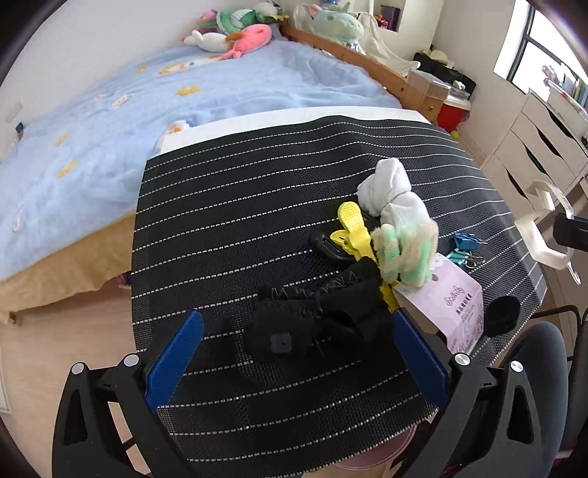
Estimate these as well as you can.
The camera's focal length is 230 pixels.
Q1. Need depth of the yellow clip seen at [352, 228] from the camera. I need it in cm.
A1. approx. 13.1 centimetres

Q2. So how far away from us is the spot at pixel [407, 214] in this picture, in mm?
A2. approx. 134 millimetres

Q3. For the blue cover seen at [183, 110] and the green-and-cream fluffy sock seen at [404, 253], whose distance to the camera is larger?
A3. the blue cover

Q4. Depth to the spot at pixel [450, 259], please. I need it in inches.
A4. approx. 5.9 inches

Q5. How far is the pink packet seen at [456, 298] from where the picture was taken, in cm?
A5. approx. 11.2 centimetres

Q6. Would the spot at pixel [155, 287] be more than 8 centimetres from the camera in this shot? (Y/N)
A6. Y

